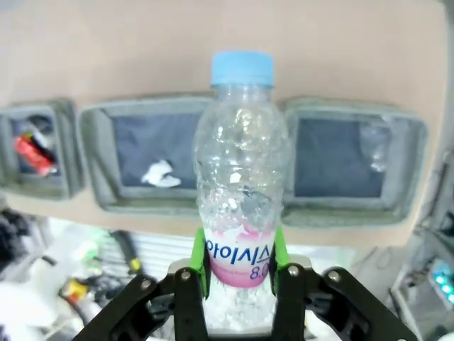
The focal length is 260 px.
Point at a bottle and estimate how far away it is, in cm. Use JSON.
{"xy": [242, 143], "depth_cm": 10.3}
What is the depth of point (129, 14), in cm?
41.7
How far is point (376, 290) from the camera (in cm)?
169.2
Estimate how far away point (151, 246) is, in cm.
79.3
